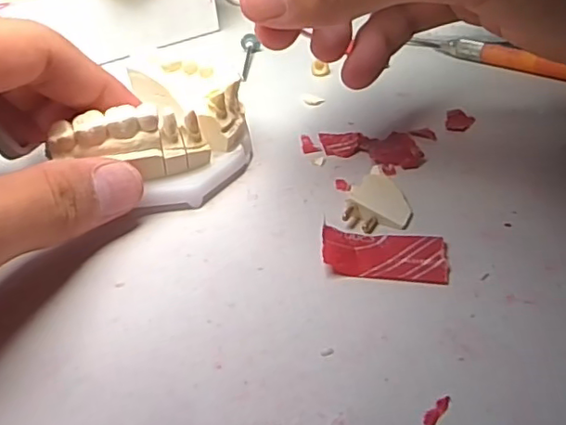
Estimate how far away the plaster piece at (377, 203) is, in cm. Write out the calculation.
Opposite edges: (343, 212), (412, 213)
True size ≈ 2.2 cm
Apparent size = √((412 − 343)² + (213 − 212)²) = 69 px
Focal length ≈ 570 px
Distance = focal length × true size / apparent size = 570 × 2.2 / 69 = 18.2 cm
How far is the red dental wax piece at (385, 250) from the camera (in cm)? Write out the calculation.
Opposite edges: (321, 250), (449, 264)
True size ≈ 3.5 cm
Apparent size = √((449 − 321)² + (264 − 250)²) = 129 px
Distance = focal length × true size / apparent size = 570 × 3.5 / 129 = 15.5 cm
